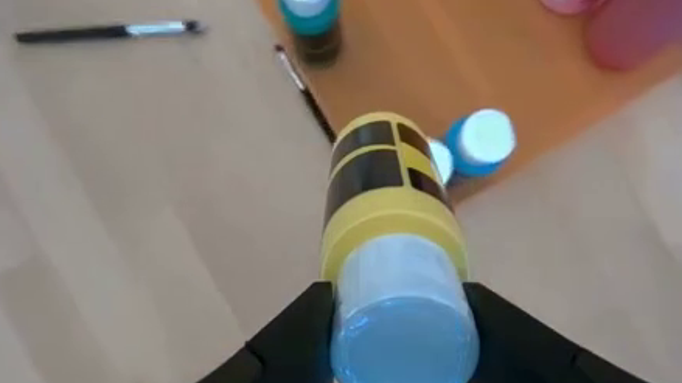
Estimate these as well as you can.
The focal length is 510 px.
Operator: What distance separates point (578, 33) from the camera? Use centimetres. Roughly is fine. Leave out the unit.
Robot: 35
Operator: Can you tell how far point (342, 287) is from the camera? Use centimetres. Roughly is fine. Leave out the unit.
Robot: 10
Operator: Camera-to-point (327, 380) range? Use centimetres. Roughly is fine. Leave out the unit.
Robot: 9
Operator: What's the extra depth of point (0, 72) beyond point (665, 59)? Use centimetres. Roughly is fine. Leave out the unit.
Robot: 6
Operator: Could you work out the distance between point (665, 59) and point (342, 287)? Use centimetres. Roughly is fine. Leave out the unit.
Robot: 31
